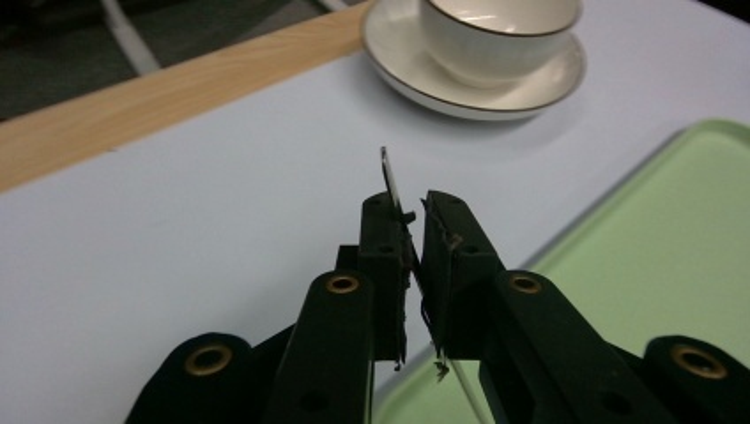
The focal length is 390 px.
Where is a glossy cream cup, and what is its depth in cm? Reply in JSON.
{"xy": [492, 39], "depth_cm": 24.7}
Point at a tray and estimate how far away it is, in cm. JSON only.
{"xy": [644, 264], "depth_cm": 23.5}
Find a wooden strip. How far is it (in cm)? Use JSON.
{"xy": [50, 138], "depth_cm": 28.5}
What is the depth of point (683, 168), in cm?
28.3
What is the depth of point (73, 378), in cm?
18.0
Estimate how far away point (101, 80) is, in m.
1.245
